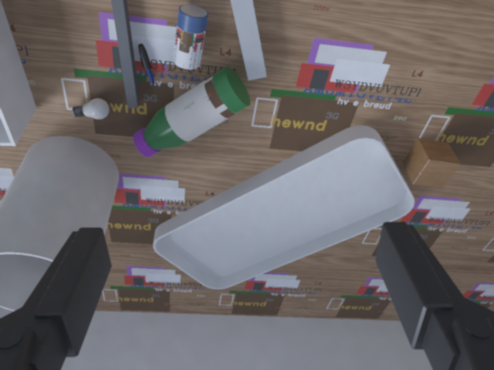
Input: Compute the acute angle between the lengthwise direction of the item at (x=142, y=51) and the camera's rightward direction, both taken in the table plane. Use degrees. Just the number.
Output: 83
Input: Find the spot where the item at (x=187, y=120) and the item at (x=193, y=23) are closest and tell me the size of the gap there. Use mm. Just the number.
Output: 15
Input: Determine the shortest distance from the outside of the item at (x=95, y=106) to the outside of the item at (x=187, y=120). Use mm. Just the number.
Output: 33
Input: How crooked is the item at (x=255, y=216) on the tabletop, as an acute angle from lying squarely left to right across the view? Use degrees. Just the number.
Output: 34
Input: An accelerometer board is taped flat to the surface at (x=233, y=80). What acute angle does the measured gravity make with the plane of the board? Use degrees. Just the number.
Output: 0
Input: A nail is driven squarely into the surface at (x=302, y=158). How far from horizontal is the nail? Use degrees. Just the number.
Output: 0
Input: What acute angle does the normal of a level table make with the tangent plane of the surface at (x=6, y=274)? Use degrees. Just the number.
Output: 0
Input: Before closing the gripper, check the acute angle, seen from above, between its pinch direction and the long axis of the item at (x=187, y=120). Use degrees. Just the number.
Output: 34
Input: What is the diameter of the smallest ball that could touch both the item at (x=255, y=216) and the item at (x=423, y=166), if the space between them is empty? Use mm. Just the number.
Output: 8
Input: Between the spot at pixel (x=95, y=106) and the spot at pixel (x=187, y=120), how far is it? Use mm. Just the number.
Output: 97
